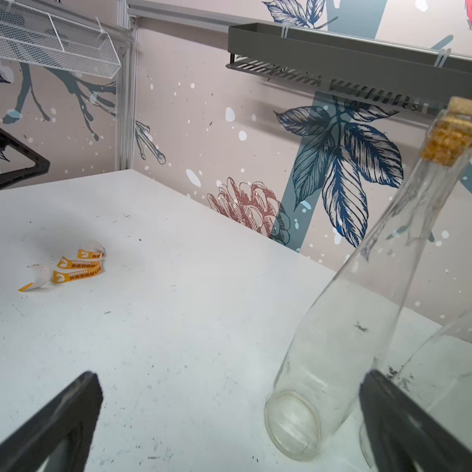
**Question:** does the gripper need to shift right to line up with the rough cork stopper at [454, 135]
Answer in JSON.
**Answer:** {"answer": true}

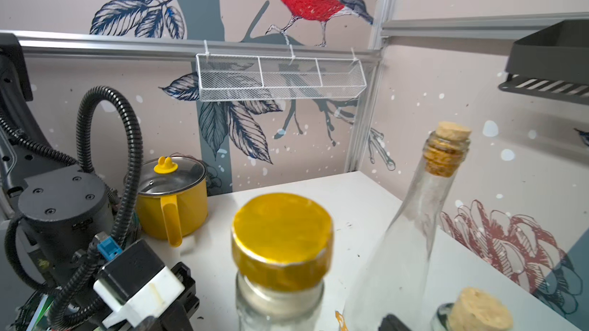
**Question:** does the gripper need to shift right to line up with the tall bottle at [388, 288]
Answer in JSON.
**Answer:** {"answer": true}

